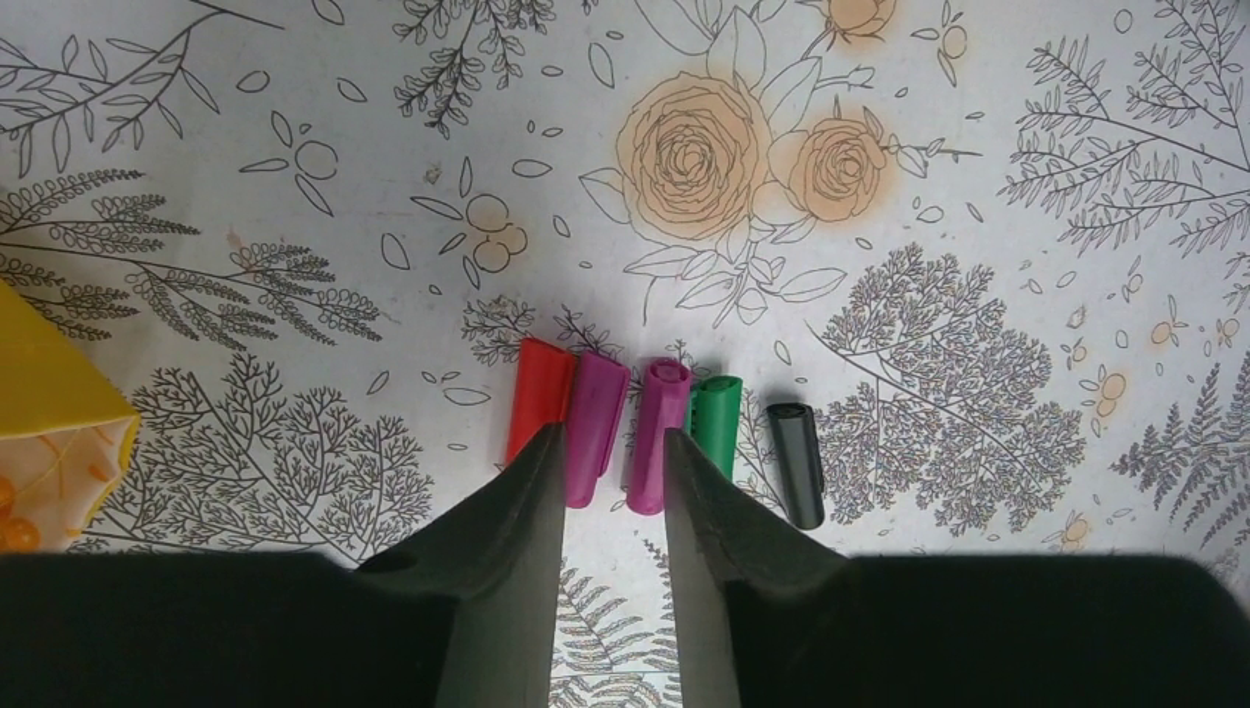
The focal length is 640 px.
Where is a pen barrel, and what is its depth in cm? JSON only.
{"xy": [665, 379], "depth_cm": 16.3}
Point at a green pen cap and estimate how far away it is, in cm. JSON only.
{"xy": [718, 394], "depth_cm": 16.5}
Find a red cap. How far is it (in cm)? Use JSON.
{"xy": [544, 369], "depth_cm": 15.0}
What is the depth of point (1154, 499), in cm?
24.8
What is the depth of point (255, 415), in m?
0.146
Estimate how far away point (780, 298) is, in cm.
17.3
